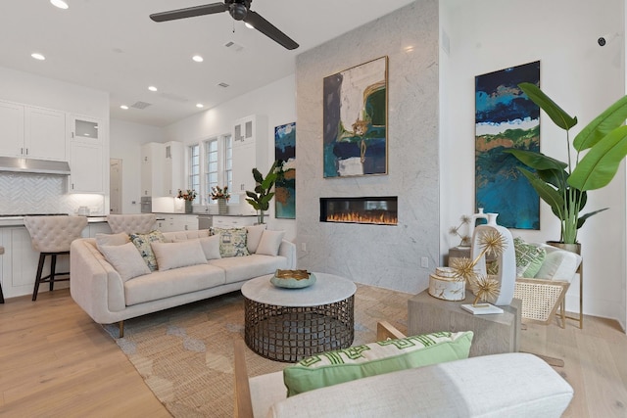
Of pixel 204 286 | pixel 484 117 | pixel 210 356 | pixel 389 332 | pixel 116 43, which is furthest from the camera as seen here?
pixel 116 43

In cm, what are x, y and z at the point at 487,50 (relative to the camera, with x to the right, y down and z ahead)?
(206, -188, 352)

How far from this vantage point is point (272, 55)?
187 inches

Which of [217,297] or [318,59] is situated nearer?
[217,297]

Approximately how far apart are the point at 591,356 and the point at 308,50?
16.1 ft

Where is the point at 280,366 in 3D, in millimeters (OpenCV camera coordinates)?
(-225, 1080, 2031)

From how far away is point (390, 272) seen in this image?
3863 millimetres

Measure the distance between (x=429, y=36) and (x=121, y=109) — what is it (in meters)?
7.00

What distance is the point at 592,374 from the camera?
1.95m

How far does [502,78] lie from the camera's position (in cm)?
338

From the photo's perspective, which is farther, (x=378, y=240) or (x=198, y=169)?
(x=198, y=169)

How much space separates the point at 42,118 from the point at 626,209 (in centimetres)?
820

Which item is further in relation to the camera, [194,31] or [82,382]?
[194,31]

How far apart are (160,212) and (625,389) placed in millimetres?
8644

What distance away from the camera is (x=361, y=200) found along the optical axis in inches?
167

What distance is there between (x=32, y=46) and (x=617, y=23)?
7.23 metres

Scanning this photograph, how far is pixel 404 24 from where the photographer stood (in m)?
3.69

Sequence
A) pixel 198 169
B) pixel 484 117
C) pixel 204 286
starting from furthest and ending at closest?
pixel 198 169, pixel 484 117, pixel 204 286

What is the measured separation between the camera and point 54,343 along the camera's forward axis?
2.39 metres

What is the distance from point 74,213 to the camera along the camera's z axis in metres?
5.88

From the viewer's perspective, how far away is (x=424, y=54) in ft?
11.6

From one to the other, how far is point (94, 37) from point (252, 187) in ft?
10.5

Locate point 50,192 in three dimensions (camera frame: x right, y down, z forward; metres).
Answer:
(-5.02, -0.32, 5.66)
